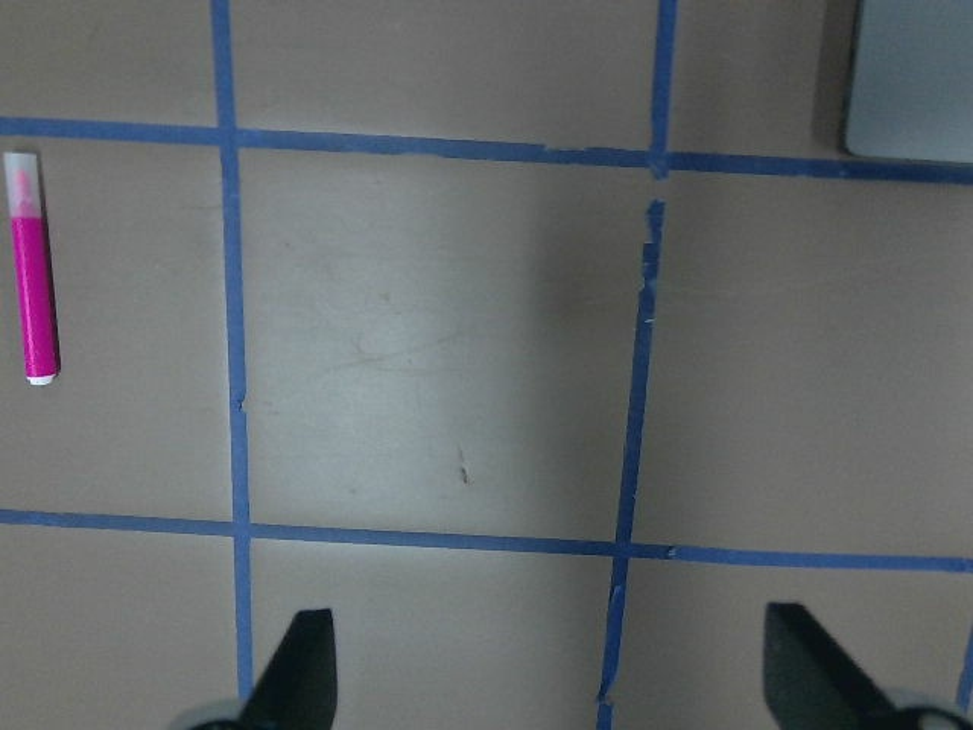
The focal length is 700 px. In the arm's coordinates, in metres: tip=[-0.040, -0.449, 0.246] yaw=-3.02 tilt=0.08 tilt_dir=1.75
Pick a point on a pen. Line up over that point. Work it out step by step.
Pen: pixel (32, 257)
Going straight down, the gripper lands at: (511, 375)
Offset right in the picture ≈ -0.273 m
Offset up in the picture ≈ 0.078 m
Picture right, in the arm's axes = (cos(yaw), sin(yaw)) = (cos(-3.02), sin(-3.02)) = (-0.993, -0.121)
Picture up, in the arm's axes = (-sin(yaw), cos(yaw)) = (0.121, -0.993)
Move = offset right × picture right + offset up × picture up = -0.273 × (-0.993, -0.121) + 0.078 × (0.121, -0.993) = (0.281, -0.044) m
Goal = tip + move = (-0.040, -0.449) + (0.281, -0.044) = (0.241, -0.493) m
Length of the move = √(0.281² + (-0.044)²) = 0.284 m
Already lined up (within 0.02 m)? 0.284 ≥ 0.02, so no
